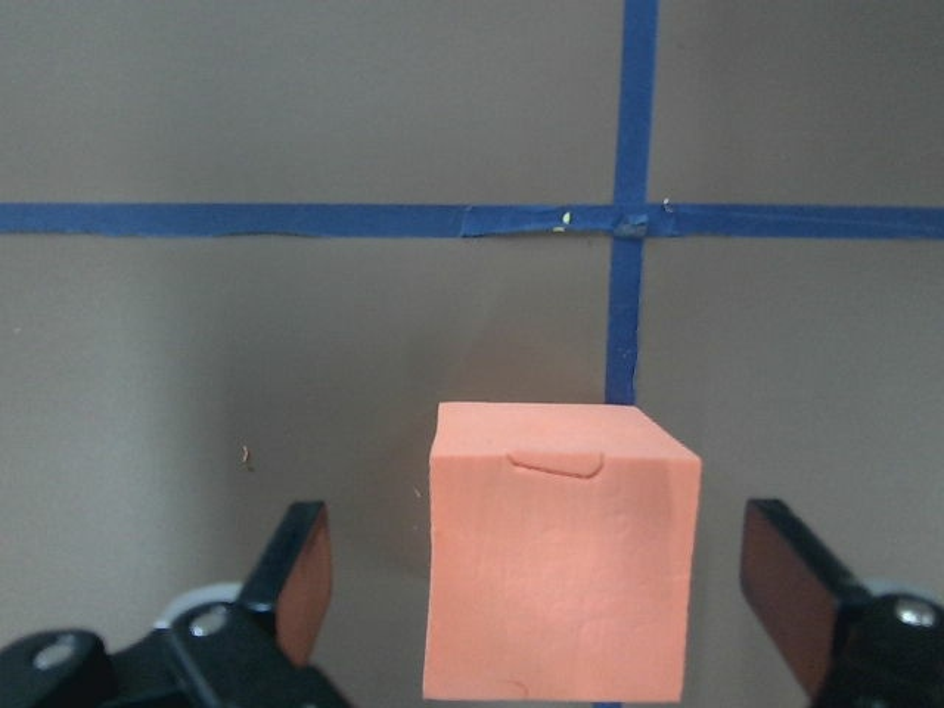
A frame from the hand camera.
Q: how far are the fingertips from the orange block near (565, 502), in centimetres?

0.9

